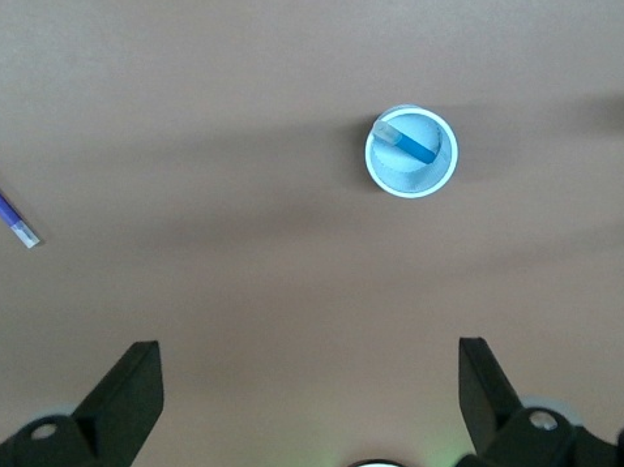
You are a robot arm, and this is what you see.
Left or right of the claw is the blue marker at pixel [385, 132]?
right

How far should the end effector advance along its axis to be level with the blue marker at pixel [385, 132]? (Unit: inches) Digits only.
16.8

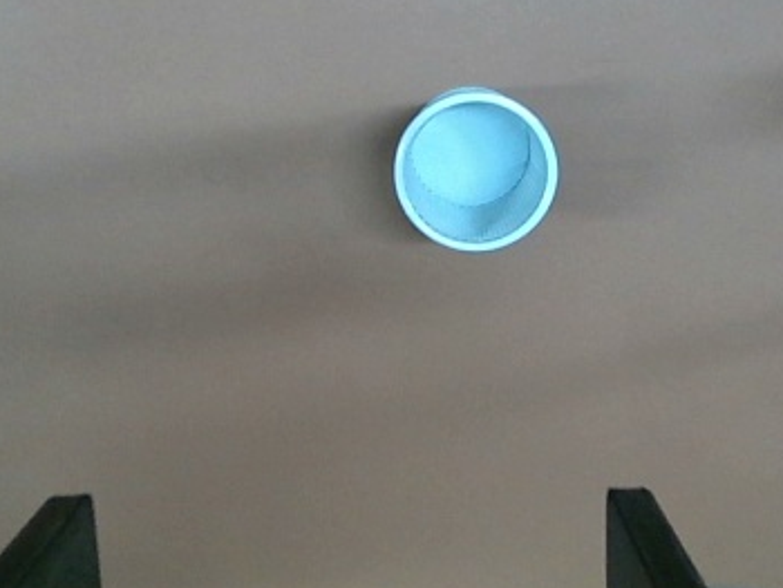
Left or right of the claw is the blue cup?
right

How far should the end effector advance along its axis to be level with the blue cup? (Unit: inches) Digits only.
16.3

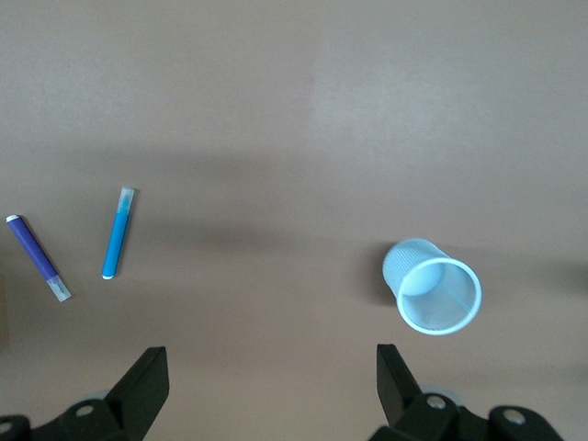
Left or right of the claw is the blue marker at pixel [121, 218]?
left

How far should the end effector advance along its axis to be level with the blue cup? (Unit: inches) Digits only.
11.8

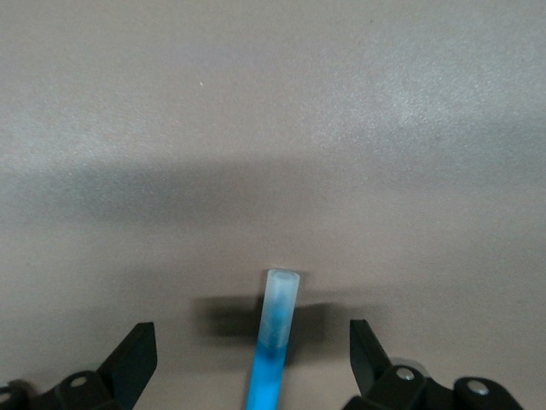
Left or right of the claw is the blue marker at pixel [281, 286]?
right

